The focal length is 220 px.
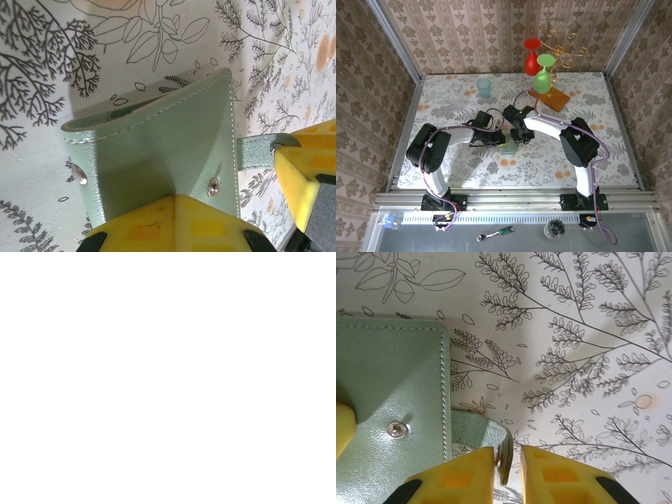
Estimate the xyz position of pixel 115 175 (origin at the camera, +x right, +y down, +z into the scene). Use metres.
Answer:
(-0.017, 0.016, 0.070)

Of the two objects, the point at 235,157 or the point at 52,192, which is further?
the point at 235,157

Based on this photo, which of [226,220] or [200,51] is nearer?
[226,220]

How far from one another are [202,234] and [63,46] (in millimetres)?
73

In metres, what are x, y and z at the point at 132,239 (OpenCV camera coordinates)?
(-0.010, 0.032, 0.061)

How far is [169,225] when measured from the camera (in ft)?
0.220

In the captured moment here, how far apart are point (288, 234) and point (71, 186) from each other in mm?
370

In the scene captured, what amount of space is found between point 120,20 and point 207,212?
0.072 metres

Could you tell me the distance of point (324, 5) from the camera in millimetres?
208

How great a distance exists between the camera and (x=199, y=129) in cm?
9.1

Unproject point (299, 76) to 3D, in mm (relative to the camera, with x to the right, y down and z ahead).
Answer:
(127, -48, 207)

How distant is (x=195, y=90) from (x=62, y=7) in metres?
0.051

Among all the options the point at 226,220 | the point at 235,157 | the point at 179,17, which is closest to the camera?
the point at 226,220

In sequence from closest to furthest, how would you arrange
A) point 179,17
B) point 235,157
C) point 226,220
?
1. point 226,220
2. point 179,17
3. point 235,157

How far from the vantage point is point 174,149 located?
0.084m

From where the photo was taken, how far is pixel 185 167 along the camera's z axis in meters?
0.090

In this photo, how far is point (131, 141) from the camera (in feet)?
0.231

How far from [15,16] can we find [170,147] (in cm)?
6.0

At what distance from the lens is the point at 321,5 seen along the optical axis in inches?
7.97

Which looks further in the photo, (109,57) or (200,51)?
(200,51)

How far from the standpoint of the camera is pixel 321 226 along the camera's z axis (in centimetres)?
9.3

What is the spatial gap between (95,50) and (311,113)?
0.281m

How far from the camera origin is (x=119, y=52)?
0.077 meters
